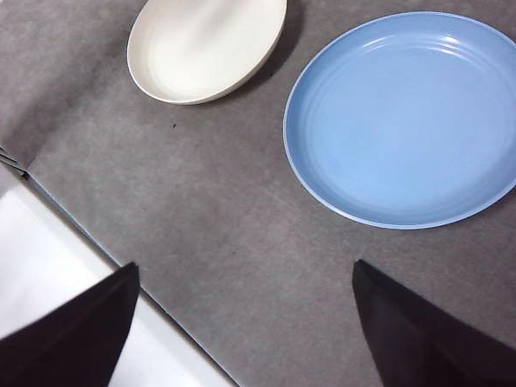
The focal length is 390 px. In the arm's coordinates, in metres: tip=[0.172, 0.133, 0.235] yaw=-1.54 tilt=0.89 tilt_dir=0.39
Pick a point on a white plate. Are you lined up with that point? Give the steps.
White plate: at (209, 35)
Spot straight below the gripper: (355, 331)
Error right in the picture: about -0.128 m
Error up in the picture: about 0.326 m
Picture right, in the arm's axes = (cos(yaw), sin(yaw)) = (cos(-1.54), sin(-1.54)) = (0.031, -1.000)
Picture up, in the arm's axes = (-sin(yaw), cos(yaw)) = (1.000, 0.031)
Move = error right * picture right + error up * picture up = -0.128 * (0.031, -1.000) + 0.326 * (1.000, 0.031) = (0.322, 0.138) m
Target = tip + move = (0.172, 0.133) + (0.322, 0.138) = (0.494, 0.271) m
Distance to move = sqrt(0.322^2 + 0.138^2) = 0.350 m
Lined up (within 0.02 m)? 0.350 >= 0.02, so no
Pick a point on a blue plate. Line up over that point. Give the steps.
Blue plate: at (403, 117)
Spot straight below the gripper: (355, 331)
Error right in the picture: about 0.062 m
Error up in the picture: about 0.175 m
Picture right, in the arm's axes = (cos(yaw), sin(yaw)) = (cos(-1.54), sin(-1.54)) = (0.031, -1.000)
Picture up, in the arm's axes = (-sin(yaw), cos(yaw)) = (1.000, 0.031)
Move = error right * picture right + error up * picture up = 0.062 * (0.031, -1.000) + 0.175 * (1.000, 0.031) = (0.177, -0.057) m
Target = tip + move = (0.172, 0.133) + (0.177, -0.057) = (0.349, 0.076) m
Distance to move = sqrt(0.177^2 + (-0.057)^2) = 0.186 m
Lined up before the move (within 0.02 m)? 0.186 >= 0.02, so no
